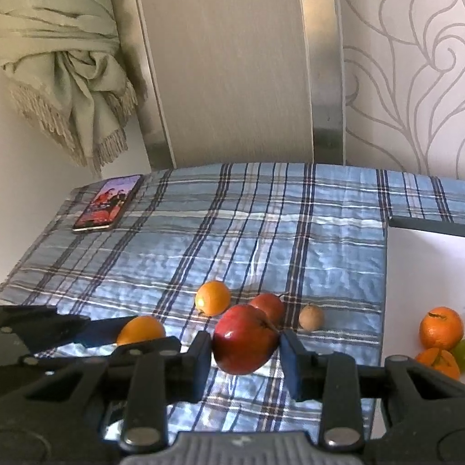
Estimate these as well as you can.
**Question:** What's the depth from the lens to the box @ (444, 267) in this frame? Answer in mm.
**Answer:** 316

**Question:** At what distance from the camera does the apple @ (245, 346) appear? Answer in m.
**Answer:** 0.135

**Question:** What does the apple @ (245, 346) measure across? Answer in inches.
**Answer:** 1.1

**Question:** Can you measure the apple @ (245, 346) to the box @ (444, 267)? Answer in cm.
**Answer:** 28.0

